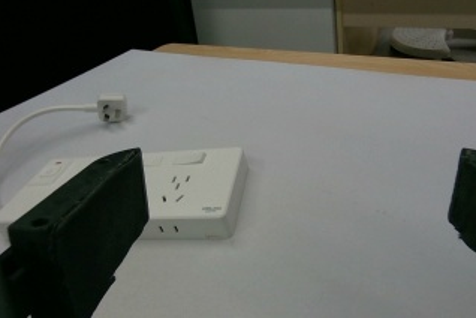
The estimated width of the plug at <113, 101> is 0.035 meters.
Between the plug at <113, 101> and the socket at <193, 179>, the one closer to the camera is the socket.
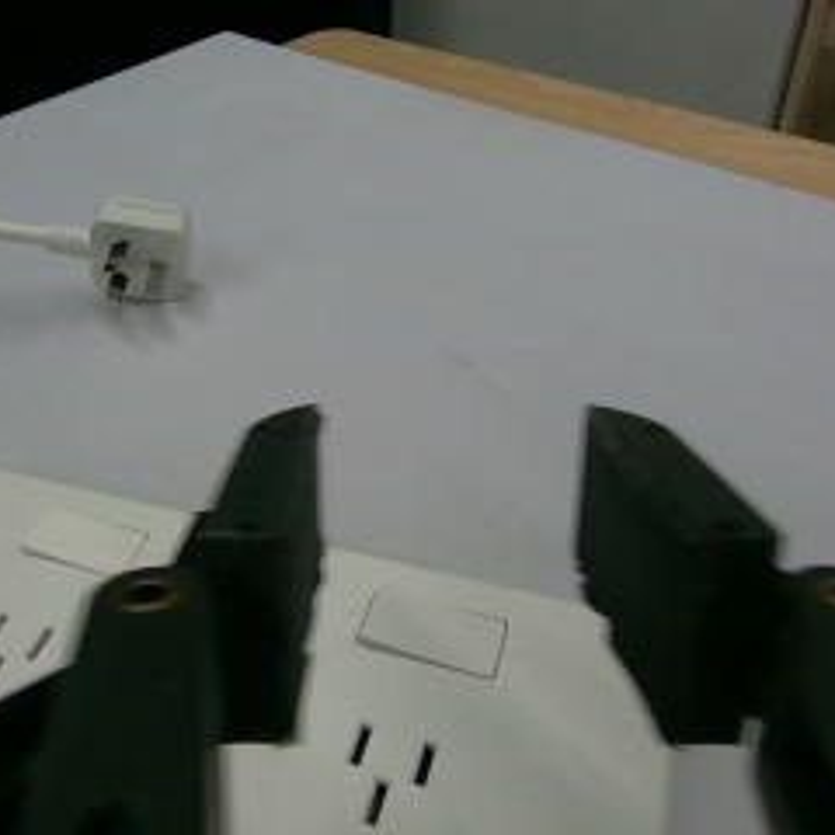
Between the socket at <474, 725> and the plug at <144, 231>, the one closer to the camera is the socket.
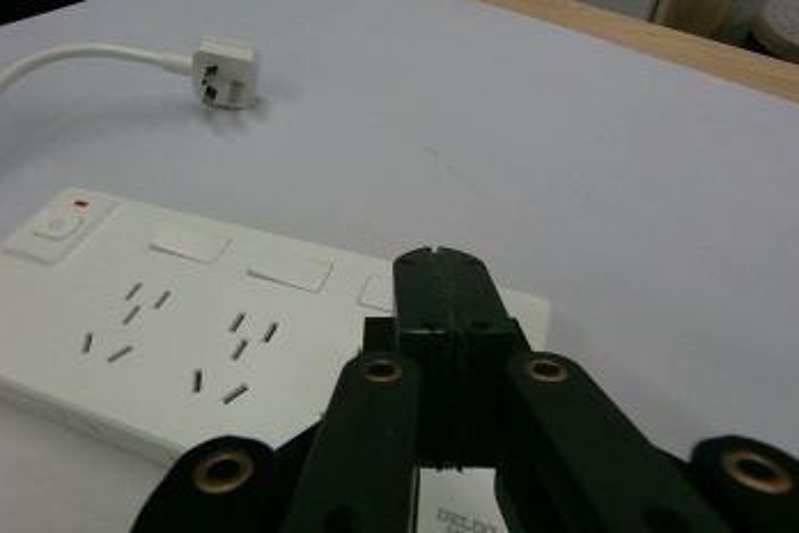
Between the socket at <157, 322> and the plug at <226, 58>, the one closer to the camera is the socket.
